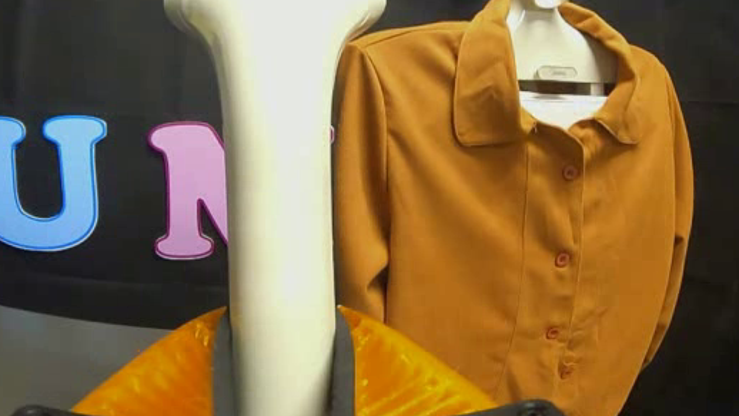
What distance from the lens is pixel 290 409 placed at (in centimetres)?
11.5

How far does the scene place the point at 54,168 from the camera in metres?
0.745

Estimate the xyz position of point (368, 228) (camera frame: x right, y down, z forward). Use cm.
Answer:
(0.0, 2.1, 41.4)

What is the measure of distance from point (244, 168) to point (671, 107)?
0.569 meters

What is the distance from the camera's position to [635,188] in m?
0.475

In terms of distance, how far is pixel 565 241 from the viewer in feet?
1.502

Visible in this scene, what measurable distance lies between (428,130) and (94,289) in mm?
784

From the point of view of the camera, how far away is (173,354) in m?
0.109

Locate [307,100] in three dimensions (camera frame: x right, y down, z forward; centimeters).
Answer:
(-1.8, -3.6, 13.2)

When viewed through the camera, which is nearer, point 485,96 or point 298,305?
point 298,305

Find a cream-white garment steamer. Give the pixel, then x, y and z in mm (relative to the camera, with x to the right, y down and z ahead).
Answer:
(277, 177), at (-25, -9, 127)

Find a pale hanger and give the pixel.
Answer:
(555,54)

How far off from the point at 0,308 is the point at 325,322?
0.643 meters

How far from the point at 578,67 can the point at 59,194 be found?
2.917 feet

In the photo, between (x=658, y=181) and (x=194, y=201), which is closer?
(x=658, y=181)

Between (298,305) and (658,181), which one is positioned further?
(658,181)

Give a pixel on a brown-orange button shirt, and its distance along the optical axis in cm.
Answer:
(518, 217), 44.2 cm

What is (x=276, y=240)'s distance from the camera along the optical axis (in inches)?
4.96

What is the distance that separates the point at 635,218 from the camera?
48.0 cm

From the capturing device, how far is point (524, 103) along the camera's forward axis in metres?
0.433
